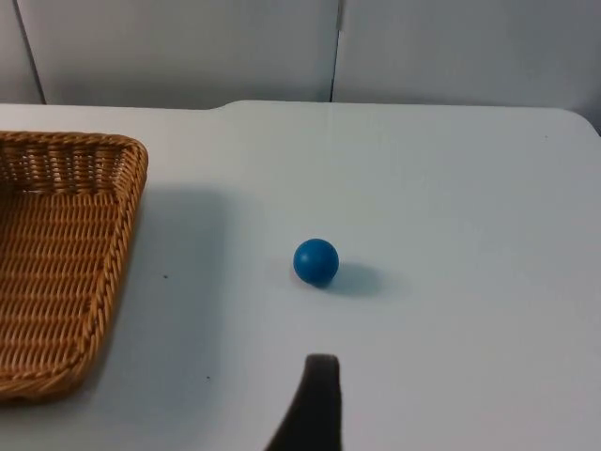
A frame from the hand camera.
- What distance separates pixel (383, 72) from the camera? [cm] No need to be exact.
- The depth is 80 cm.
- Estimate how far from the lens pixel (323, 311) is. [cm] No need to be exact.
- Pixel (323, 311) sits about 53 cm away.
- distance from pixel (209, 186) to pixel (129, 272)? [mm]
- 151 mm or so.
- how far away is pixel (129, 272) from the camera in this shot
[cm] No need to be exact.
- About 55 cm.
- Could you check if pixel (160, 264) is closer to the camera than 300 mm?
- no
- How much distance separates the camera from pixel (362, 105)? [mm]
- Roughly 800 mm.
